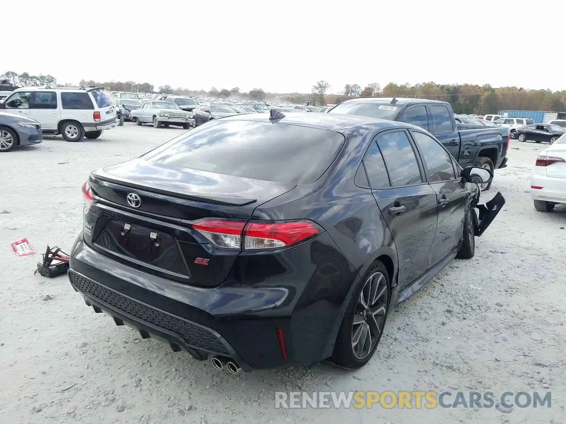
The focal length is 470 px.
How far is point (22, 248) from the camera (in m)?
5.11
